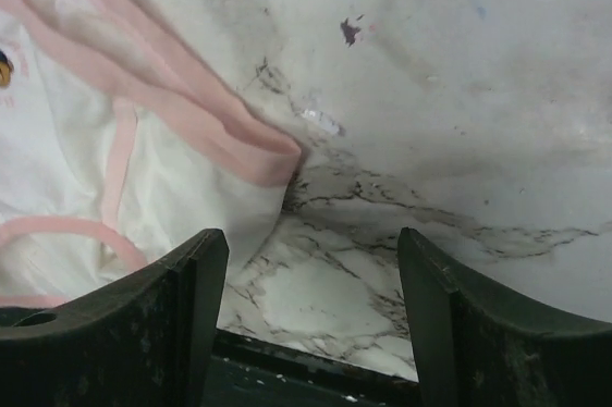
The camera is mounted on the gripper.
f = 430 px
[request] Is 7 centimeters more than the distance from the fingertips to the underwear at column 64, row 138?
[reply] No.
